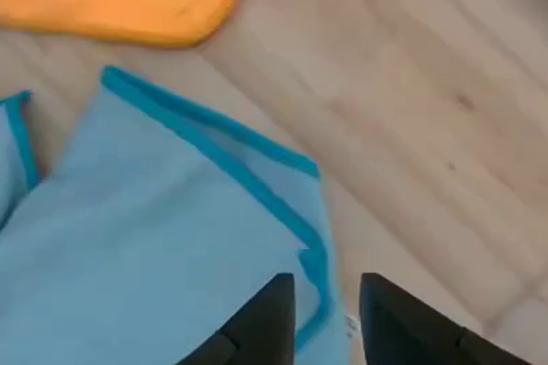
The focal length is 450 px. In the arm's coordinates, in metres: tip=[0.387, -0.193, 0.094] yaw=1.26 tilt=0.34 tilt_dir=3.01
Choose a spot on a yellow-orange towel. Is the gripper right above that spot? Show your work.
Yellow-orange towel: pixel (152, 3)
Going straight down, the gripper lands at: (326, 250)
Error right in the image: about -0.079 m
Error up in the image: about 0.113 m
Image right, in the arm's axes = (cos(yaw), sin(yaw)) = (cos(1.26), sin(1.26)) = (0.306, 0.952)
Image up, in the arm's axes = (-sin(yaw), cos(yaw)) = (-0.952, 0.306)
Move = error right * image right + error up * image up = -0.079 * (0.306, 0.952) + 0.113 * (-0.952, 0.306) = (-0.132, -0.041) m
Goal = tip + move = (0.387, -0.193) + (-0.132, -0.041) = (0.255, -0.234) m
Distance to move = sqrt((-0.132)^2 + (-0.041)^2) = 0.138 m
Lined up (within 0.02 m)? 0.138 >= 0.02, so no
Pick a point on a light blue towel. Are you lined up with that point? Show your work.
Light blue towel: pixel (61, 280)
Going straight down, the gripper lands at: (326, 250)
Error right in the image: about -0.118 m
Error up in the image: about -0.014 m
Image right, in the arm's axes = (cos(yaw), sin(yaw)) = (cos(1.26), sin(1.26)) = (0.306, 0.952)
Image up, in the arm's axes = (-sin(yaw), cos(yaw)) = (-0.952, 0.306)
Move = error right * image right + error up * image up = -0.118 * (0.306, 0.952) + (-0.014) * (-0.952, 0.306) = (-0.023, -0.117) m
Goal = tip + move = (0.387, -0.193) + (-0.023, -0.117) = (0.364, -0.310) m
Distance to move = sqrt((-0.023)^2 + (-0.117)^2) = 0.119 m
Lined up (within 0.02 m)? 0.119 >= 0.02, so no
